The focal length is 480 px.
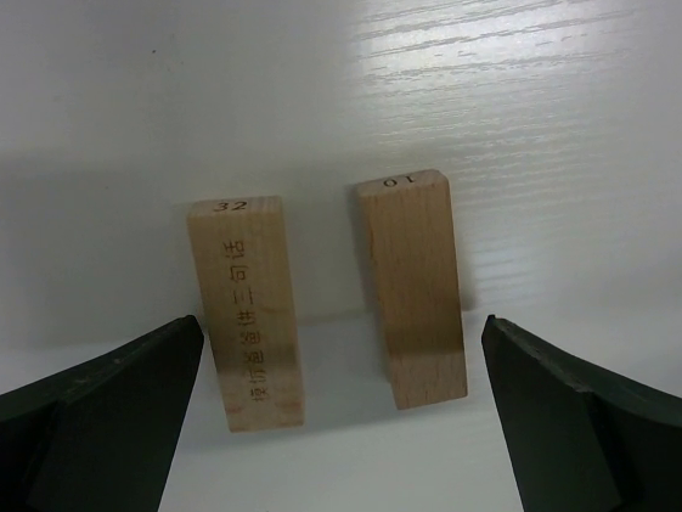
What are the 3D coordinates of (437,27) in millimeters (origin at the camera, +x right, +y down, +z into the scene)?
(25, -59, 122)

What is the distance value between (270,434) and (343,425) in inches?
1.05

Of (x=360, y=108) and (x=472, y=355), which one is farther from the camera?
(x=472, y=355)

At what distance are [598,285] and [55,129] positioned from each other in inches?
6.64

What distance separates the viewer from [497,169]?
5.42 inches

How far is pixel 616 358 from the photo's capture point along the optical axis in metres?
0.167

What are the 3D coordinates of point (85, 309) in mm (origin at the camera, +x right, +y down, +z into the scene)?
(-78, 16, 148)

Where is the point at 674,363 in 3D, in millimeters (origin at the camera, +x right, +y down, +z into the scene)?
(124, 40, 170)

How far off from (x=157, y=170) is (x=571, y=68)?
0.117 metres

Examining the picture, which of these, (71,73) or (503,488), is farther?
(503,488)

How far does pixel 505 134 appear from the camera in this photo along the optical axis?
0.134m

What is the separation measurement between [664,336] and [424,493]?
109 millimetres

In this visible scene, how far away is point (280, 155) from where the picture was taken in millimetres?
133

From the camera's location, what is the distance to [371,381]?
16.5 centimetres

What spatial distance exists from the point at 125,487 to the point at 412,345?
83mm

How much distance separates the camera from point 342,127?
0.429 feet

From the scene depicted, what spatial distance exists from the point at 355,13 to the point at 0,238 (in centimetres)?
11.6

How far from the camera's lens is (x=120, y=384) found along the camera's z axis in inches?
4.01

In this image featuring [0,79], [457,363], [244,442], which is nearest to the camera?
[0,79]

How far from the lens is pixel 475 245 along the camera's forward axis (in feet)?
0.481

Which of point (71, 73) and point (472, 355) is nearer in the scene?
point (71, 73)

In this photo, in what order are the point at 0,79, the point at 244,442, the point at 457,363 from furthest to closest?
the point at 244,442
the point at 457,363
the point at 0,79

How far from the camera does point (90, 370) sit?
0.102m
